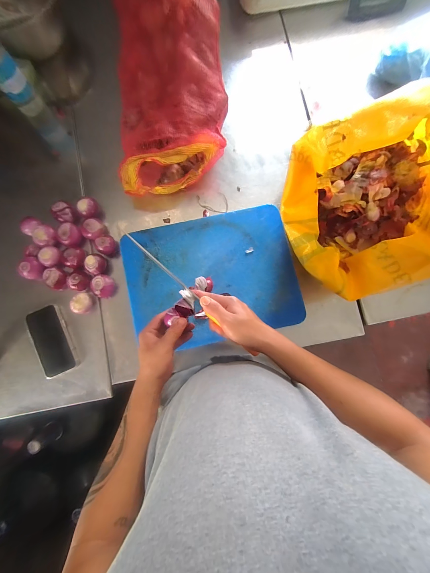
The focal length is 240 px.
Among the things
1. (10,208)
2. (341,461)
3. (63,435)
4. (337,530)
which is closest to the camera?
(337,530)

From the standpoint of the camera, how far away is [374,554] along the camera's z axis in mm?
142

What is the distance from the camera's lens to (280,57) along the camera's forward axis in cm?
66.3

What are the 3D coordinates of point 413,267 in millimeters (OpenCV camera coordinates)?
(332, -30, 421)

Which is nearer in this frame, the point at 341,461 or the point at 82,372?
the point at 341,461

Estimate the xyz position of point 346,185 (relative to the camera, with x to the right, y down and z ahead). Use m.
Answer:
(0.261, -0.201, 0.498)

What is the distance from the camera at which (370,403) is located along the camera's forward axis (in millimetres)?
333

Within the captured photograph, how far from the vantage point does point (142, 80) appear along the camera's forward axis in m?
0.543

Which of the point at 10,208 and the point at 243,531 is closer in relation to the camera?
the point at 243,531

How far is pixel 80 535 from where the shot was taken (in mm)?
287

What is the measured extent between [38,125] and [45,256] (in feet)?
1.350

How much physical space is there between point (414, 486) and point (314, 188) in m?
0.434

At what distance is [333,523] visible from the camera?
0.158 m

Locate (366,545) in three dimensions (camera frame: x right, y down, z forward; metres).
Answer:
(0.092, 0.159, 0.146)

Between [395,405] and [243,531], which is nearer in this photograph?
[243,531]

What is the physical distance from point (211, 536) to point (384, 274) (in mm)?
449

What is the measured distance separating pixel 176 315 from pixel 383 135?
39.8cm

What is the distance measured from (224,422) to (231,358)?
16.4cm

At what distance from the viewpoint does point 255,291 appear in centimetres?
56.5

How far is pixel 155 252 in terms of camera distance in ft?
1.847

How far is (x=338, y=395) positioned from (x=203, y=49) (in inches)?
29.11

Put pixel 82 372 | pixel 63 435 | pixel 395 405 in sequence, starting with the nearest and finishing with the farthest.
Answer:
pixel 395 405
pixel 82 372
pixel 63 435

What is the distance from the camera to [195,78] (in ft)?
1.741
